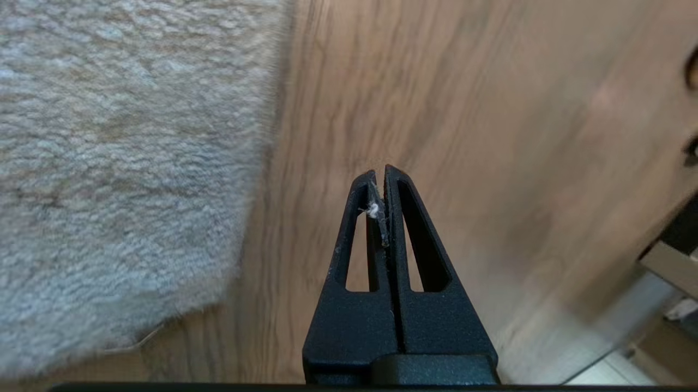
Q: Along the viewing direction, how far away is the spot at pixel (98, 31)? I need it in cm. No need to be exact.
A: 12
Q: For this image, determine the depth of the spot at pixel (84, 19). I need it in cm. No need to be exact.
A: 11
